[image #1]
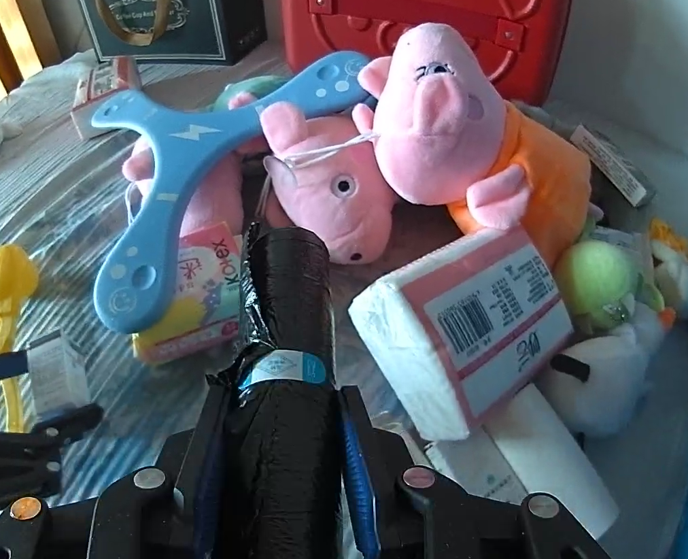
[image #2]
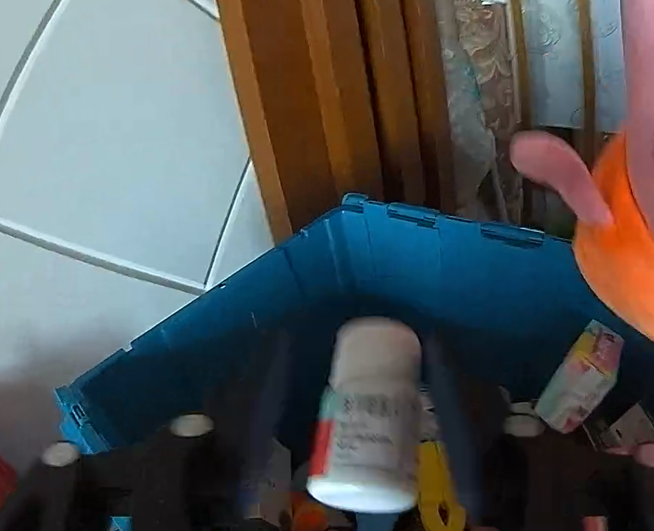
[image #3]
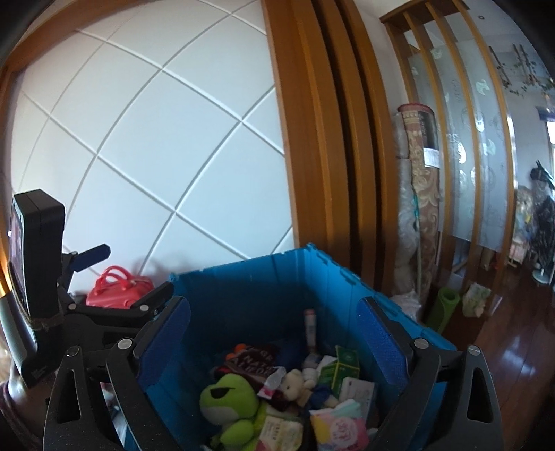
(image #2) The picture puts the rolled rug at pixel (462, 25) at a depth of 95.6 centimeters.
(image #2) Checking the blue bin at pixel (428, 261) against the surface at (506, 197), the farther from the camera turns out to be the surface at (506, 197).
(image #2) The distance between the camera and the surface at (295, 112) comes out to 66.7 centimeters.
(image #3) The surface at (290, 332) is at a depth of 64.6 centimeters.
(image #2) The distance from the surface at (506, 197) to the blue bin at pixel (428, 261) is 80.8 centimeters.
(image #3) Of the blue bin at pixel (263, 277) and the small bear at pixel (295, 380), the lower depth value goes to the small bear.
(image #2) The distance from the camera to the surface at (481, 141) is 97.7 centimeters.
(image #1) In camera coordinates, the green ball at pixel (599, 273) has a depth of 23.8 centimeters.
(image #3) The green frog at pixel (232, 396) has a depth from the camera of 28.3 centimeters.
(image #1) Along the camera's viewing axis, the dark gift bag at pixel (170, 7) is 44.8 centimeters out.
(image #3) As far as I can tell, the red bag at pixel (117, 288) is 60.3 centimeters from the camera.
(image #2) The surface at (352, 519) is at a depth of 37.7 centimeters.
